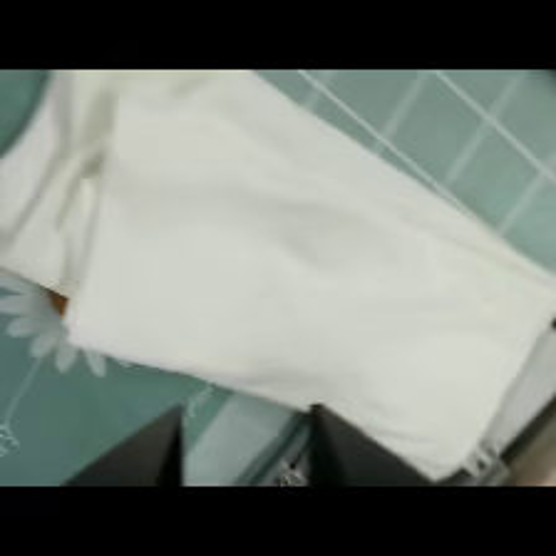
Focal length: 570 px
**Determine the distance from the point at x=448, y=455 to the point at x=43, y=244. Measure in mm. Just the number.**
375

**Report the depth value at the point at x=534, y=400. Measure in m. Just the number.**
0.488

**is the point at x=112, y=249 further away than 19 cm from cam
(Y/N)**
Y

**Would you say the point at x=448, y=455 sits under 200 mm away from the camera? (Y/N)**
N

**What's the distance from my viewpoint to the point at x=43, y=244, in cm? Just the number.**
40.9

